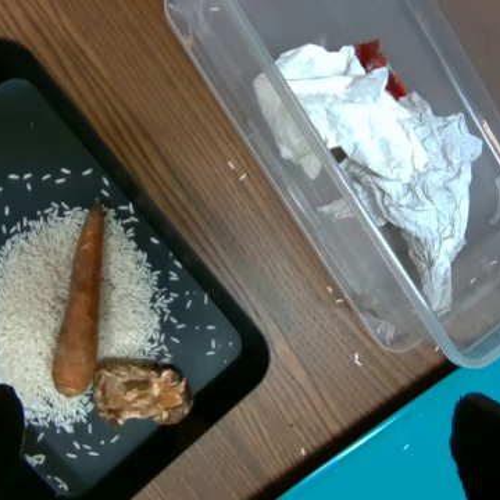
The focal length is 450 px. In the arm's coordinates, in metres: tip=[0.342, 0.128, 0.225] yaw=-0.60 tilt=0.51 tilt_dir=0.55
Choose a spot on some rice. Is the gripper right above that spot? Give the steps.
Rice: pixel (17, 290)
Where the gripper would land: (165, 302)
Gap right in the picture ≈ -0.098 m
Gap up in the picture ≈ 0.008 m
Picture right, in the arm's axes = (cos(yaw), sin(yaw)) = (cos(-0.60), sin(-0.60)) = (0.825, -0.565)
Picture up, in the arm's axes = (-sin(yaw), cos(yaw)) = (0.565, 0.825)
Move = gap right * picture right + gap up * picture up = -0.098 * (0.825, -0.565) + 0.008 * (0.565, 0.825) = (-0.076, 0.062) m
Target = tip + move = (0.342, 0.128) + (-0.076, 0.062) = (0.266, 0.190) m
Length of the move = sqrt((-0.076)^2 + 0.062^2) = 0.098 m
Lined up (within 0.02 m)? 0.098 >= 0.02, so no
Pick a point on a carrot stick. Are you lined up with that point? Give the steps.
Carrot stick: pixel (78, 334)
Where the gripper would land: (165, 302)
Gap right in the picture ≈ -0.055 m
Gap up in the picture ≈ -0.017 m
Picture right, in the arm's axes = (cos(yaw), sin(yaw)) = (cos(-0.60), sin(-0.60)) = (0.825, -0.565)
Picture up, in the arm's axes = (-sin(yaw), cos(yaw)) = (0.565, 0.825)
Move = gap right * picture right + gap up * picture up = -0.055 * (0.825, -0.565) + (-0.017) * (0.565, 0.825) = (-0.055, 0.017) m
Target = tip + move = (0.342, 0.128) + (-0.055, 0.017) = (0.287, 0.145) m
Length of the move = sqrt((-0.055)^2 + 0.017^2) = 0.058 m
Lined up (within 0.02 m)? 0.058 >= 0.02, so no
